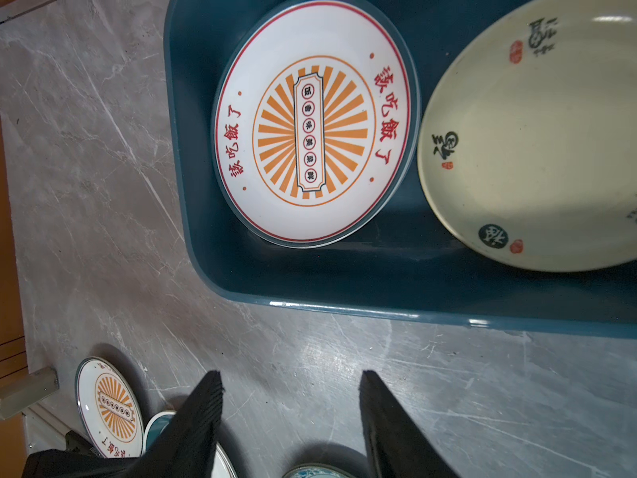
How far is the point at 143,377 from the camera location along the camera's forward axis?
0.39 meters

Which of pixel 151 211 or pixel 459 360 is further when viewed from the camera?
pixel 151 211

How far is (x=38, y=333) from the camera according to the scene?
19.67 inches

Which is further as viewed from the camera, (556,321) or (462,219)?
(462,219)

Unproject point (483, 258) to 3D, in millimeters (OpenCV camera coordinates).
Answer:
(117, 13, 207)

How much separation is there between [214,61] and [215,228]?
149 millimetres

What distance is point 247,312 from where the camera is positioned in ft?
1.01

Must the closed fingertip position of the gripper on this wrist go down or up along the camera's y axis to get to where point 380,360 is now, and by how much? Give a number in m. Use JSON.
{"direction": "down", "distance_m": 0.058}

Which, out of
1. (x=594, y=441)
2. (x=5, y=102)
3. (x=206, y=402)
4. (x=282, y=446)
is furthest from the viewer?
(x=5, y=102)

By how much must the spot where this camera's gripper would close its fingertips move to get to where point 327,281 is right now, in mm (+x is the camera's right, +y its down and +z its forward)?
(18, -15, 130)

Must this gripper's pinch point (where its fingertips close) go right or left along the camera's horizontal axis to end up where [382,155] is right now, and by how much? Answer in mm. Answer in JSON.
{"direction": "right", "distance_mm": 56}

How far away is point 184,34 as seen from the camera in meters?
0.21

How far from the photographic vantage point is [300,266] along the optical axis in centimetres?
25.7

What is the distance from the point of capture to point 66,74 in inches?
14.30

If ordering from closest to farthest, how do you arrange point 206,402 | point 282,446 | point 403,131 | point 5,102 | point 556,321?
point 206,402 < point 556,321 < point 403,131 < point 282,446 < point 5,102

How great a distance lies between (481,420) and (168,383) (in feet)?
1.24

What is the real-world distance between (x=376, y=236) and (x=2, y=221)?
732 mm

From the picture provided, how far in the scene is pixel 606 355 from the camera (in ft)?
0.68

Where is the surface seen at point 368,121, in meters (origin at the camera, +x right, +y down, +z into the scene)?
(0.036, -0.082, 0.202)

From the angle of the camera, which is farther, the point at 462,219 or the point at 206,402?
the point at 462,219

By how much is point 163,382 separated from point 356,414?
0.28m

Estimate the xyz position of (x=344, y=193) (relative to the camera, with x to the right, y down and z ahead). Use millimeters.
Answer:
(20, -34, 216)

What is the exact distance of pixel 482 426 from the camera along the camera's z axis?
240mm

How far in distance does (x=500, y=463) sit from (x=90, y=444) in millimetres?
658

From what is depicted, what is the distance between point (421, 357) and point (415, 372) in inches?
0.57

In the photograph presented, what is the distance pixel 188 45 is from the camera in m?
0.22

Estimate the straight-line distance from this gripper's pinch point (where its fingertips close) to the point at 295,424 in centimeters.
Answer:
25.6
